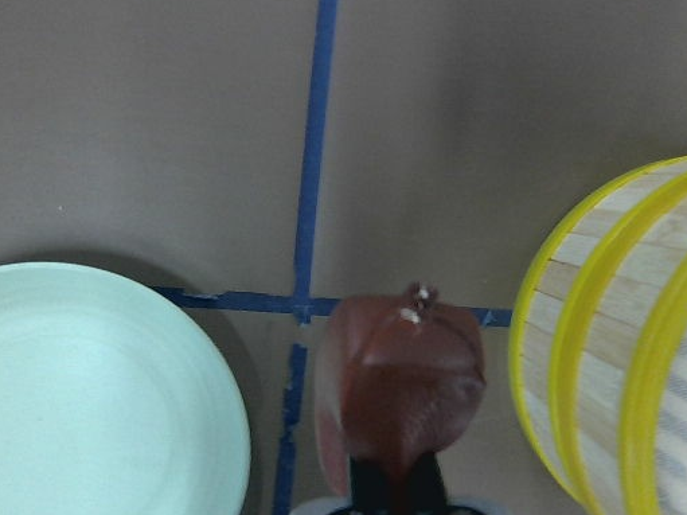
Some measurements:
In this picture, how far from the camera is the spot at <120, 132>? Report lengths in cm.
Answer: It's roughly 32.4 centimeters from the lens.
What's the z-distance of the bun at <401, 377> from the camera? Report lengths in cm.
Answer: The depth is 13.9 centimeters.
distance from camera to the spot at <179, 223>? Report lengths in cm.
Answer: I'd say 33.2 centimeters.
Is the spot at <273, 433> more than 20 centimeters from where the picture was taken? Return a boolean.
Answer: True
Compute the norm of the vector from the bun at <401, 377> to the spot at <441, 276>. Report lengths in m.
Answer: Close to 0.217 meters.
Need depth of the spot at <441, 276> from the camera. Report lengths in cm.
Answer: Its depth is about 35.1 centimeters.
